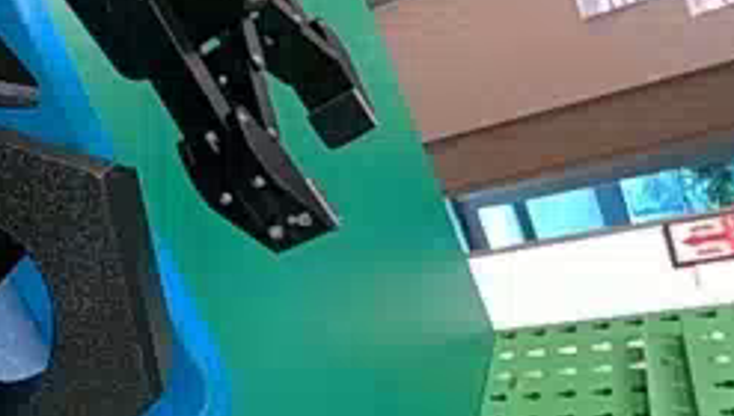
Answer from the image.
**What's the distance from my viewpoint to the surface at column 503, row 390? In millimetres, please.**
1031 millimetres

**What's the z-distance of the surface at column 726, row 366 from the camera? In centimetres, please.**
92.6 centimetres

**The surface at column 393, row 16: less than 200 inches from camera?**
Yes

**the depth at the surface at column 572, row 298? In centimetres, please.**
134.2 centimetres

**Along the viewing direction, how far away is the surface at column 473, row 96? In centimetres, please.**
244.5 centimetres

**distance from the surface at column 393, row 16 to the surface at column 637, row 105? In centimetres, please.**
91.7 centimetres

